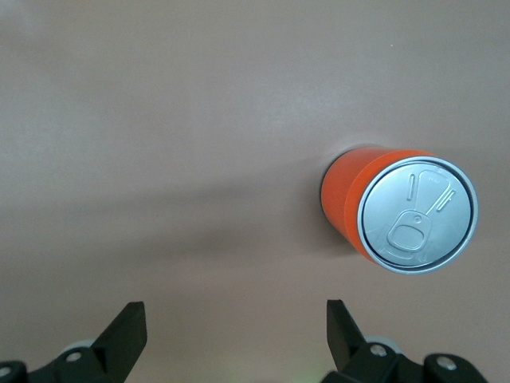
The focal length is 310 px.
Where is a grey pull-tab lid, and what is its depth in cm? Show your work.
Pixel: (418, 207)
Edge pixels: (358, 215), (476, 215)
Size in pixels = 476 - 358 = 118 px
True size ≈ 16.0 cm
Depth = focal length × true size / size in pixels = 310 × 16.0 / 118 = 42.0 cm
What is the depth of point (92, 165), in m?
0.604
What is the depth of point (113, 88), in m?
0.579
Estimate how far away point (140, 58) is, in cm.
56.9
